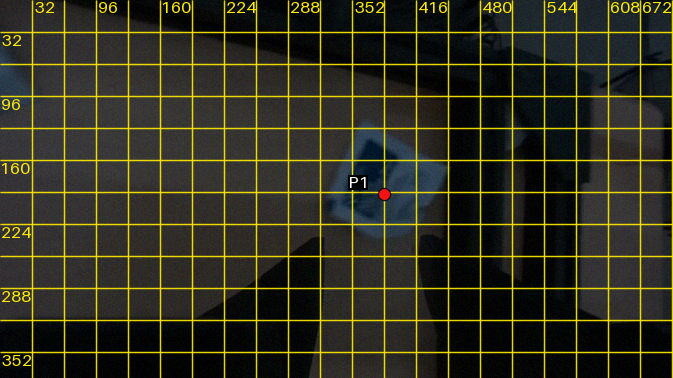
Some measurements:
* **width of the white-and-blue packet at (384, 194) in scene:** 4.7 centimetres.
